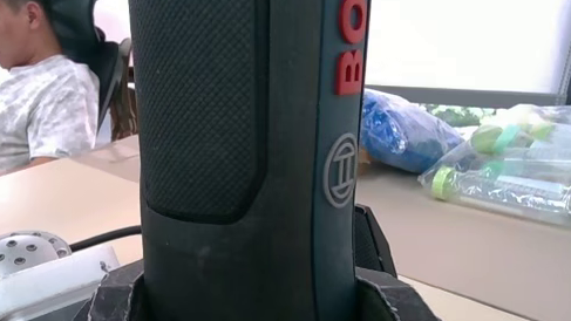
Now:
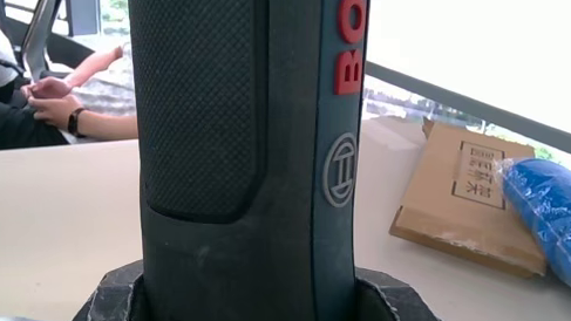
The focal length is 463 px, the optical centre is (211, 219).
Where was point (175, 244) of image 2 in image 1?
on the gripper
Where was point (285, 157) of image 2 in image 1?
on the gripper
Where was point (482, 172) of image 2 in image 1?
hidden
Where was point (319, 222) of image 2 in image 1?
on the gripper
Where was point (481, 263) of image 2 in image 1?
hidden
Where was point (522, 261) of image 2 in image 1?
hidden
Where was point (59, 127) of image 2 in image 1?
out of view
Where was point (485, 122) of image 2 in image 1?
hidden
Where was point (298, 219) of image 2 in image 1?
on the gripper
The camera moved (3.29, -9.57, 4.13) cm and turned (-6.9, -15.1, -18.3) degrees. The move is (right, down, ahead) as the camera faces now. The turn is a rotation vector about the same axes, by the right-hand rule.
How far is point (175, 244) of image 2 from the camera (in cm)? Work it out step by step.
Match in image 1: it moves with the camera, so can't triangulate
Estimated depth: about 7.1 cm
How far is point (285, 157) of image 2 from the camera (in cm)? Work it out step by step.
Match in image 1: it moves with the camera, so can't triangulate
Estimated depth: about 6.3 cm
